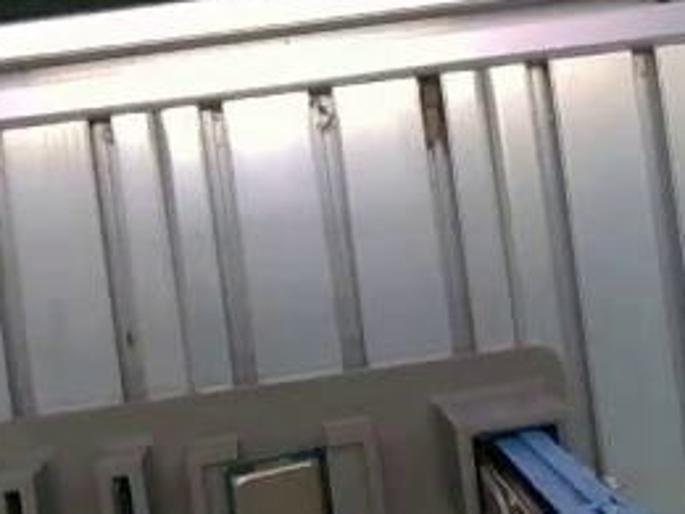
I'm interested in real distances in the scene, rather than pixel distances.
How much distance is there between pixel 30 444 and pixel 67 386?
0.94 inches

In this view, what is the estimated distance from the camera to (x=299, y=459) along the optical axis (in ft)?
1.207

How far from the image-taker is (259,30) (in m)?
0.374

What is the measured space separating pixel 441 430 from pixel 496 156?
0.329 ft

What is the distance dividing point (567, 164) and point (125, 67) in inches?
6.50

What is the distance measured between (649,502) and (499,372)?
3.00 inches

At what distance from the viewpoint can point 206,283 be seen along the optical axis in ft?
1.240

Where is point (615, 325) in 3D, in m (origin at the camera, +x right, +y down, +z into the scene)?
(0.100, 0.025, 0.388)

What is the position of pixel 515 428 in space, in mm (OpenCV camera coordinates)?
(55, 54, 340)

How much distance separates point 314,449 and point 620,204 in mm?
142

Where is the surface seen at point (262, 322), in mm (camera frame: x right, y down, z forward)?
(-29, 23, 379)

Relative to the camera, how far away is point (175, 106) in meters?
0.374

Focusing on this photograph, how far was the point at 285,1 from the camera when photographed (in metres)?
0.373

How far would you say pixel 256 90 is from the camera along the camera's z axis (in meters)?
0.376

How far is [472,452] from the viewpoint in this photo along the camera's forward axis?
0.342 metres

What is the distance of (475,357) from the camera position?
1.237 ft

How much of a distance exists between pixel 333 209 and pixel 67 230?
3.79 inches

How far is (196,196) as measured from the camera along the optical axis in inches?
14.80
